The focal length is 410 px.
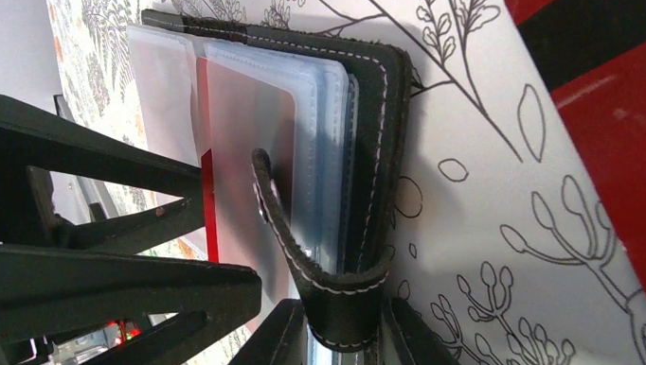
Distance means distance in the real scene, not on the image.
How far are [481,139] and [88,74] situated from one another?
0.368 metres

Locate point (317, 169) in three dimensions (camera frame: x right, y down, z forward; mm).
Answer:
(-1, -3, 89)

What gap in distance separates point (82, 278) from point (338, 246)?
54 mm

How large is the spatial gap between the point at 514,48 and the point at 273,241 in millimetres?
75

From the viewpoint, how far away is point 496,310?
0.073 m

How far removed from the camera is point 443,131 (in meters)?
0.073

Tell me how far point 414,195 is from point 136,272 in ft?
0.209

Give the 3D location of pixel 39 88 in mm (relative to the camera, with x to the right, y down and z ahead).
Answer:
(-376, -125, 548)

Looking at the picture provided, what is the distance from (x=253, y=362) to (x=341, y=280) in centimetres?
2.1

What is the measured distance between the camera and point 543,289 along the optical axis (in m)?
0.065

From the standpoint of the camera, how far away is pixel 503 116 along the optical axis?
6.3 centimetres

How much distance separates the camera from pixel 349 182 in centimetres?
8.9

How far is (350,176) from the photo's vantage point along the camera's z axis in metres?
0.088

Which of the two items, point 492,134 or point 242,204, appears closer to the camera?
point 492,134

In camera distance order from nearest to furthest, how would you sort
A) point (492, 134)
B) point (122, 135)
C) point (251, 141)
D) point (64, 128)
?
point (492, 134) < point (251, 141) < point (64, 128) < point (122, 135)

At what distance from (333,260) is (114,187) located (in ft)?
1.112

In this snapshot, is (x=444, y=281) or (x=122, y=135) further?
(x=122, y=135)

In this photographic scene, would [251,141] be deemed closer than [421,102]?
No

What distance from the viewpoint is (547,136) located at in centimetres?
5.9

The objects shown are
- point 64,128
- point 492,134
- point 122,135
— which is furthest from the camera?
point 122,135

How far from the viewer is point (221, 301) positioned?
0.351 feet

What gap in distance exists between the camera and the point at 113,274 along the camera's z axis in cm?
8.9

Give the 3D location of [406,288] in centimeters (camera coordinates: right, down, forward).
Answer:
(1.9, 2.4, 9.1)
